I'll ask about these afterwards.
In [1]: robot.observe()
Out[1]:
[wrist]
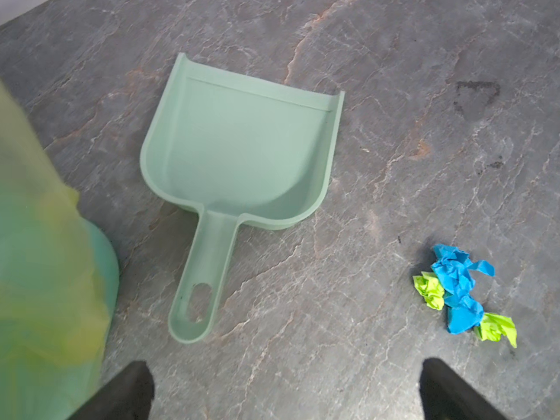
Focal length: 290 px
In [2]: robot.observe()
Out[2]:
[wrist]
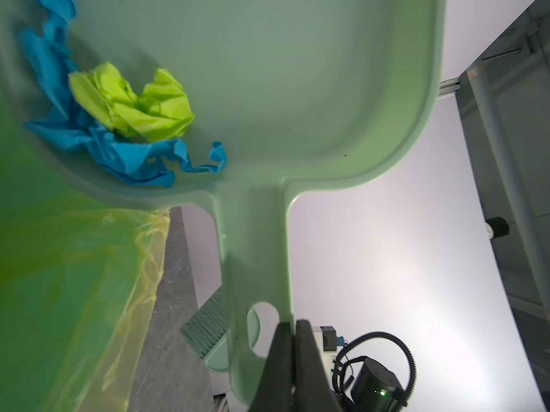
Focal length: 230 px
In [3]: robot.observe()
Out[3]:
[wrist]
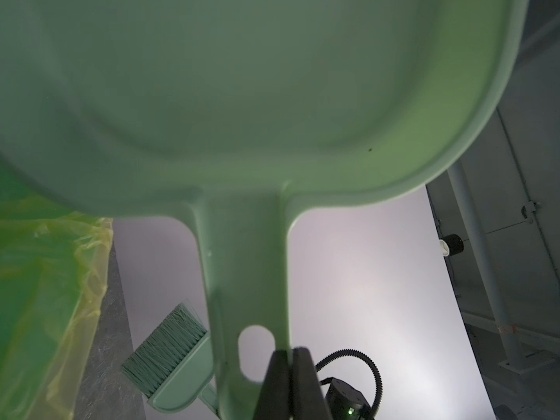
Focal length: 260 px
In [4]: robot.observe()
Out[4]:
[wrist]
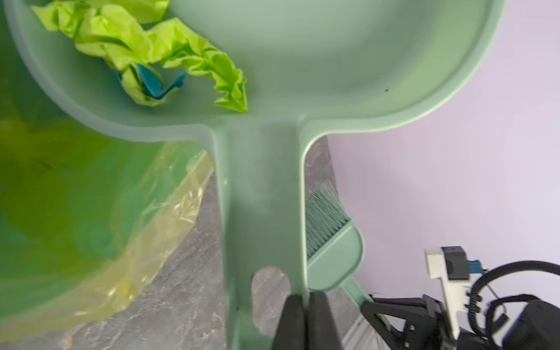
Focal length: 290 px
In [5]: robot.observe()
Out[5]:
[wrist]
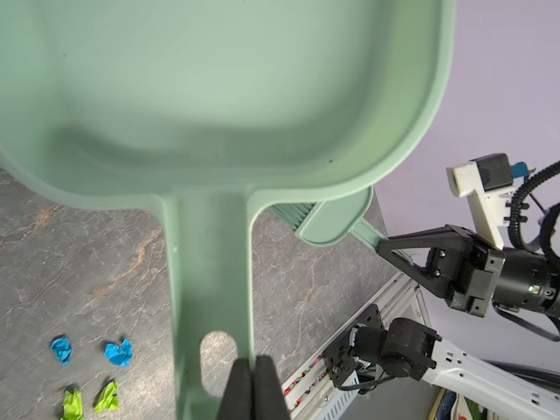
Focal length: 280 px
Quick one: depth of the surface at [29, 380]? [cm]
Seen from the camera, the surface at [29, 380] lies at a depth of 25.3 cm.
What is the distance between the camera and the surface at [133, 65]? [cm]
The photo places the surface at [133, 65] at a depth of 9.5 cm.
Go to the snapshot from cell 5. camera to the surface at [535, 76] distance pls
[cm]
From the lens, the surface at [535, 76] is about 58.2 cm away.
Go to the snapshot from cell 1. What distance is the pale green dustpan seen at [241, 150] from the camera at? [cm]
The pale green dustpan seen at [241, 150] lies at roughly 24.7 cm from the camera.
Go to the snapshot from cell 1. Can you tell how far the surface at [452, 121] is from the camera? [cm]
The surface at [452, 121] lies at roughly 26.0 cm from the camera.
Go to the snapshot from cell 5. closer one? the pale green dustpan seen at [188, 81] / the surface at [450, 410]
The nearer to the camera, of the pale green dustpan seen at [188, 81] and the surface at [450, 410], is the pale green dustpan seen at [188, 81].
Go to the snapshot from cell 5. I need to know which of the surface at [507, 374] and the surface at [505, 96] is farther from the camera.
In terms of distance to the camera, between the surface at [507, 374] and the surface at [505, 96] the larger belongs to the surface at [505, 96].
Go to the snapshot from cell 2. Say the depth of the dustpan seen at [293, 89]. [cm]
The range from the camera to the dustpan seen at [293, 89] is 10.7 cm.
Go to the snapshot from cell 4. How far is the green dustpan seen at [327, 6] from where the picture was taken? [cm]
The camera sees the green dustpan seen at [327, 6] at a depth of 11.1 cm.
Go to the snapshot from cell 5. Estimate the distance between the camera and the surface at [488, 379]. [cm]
The surface at [488, 379] sits 44.6 cm from the camera.
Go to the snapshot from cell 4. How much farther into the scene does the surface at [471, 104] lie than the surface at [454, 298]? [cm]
The extra depth of the surface at [471, 104] over the surface at [454, 298] is 27.0 cm.
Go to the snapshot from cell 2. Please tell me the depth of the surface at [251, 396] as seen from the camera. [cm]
The surface at [251, 396] has a depth from the camera of 6.2 cm.
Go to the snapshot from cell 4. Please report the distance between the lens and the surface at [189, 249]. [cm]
The distance from the camera to the surface at [189, 249] comes out to 42.5 cm.
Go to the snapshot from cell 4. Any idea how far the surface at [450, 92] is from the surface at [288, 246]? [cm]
The distance of the surface at [450, 92] from the surface at [288, 246] is about 6.5 cm.
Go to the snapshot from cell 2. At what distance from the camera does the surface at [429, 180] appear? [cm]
The z-distance from the camera to the surface at [429, 180] is 73.0 cm.
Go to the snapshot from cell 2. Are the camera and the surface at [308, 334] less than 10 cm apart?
yes
